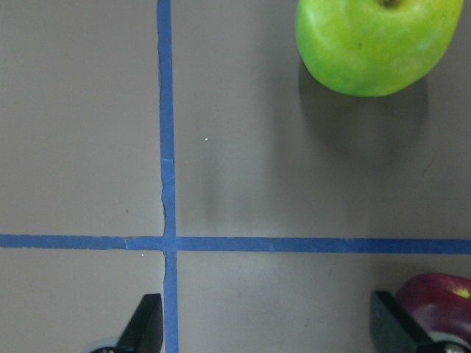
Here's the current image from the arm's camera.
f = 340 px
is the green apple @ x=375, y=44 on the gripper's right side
yes
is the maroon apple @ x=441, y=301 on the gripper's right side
yes
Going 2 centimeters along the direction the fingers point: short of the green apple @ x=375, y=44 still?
no
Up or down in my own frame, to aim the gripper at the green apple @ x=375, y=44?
up
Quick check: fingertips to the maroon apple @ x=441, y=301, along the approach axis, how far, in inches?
0.6 inches
